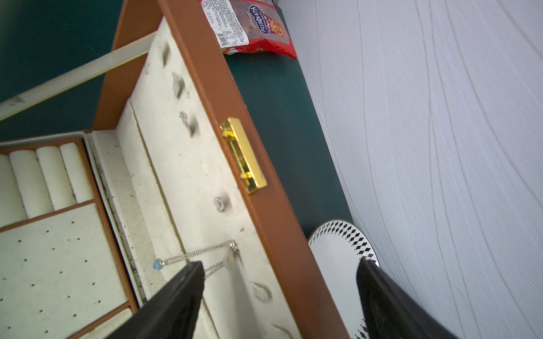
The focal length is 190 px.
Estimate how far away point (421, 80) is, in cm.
33.5
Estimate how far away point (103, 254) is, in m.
0.174
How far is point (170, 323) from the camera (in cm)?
6.9
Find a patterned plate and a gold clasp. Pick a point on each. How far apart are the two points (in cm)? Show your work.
Patterned plate: at (340, 245), depth: about 39.7 cm
Gold clasp: at (251, 174), depth: about 8.7 cm
Difference across the image: about 20.8 cm
Depth difference = 39.7 - 8.7 = 31.0 cm
Straight-line distance = sqrt(difference across the image^2 + depth difference^2) = sqrt(20.8^2 + 31.0^2) = 37.3 cm
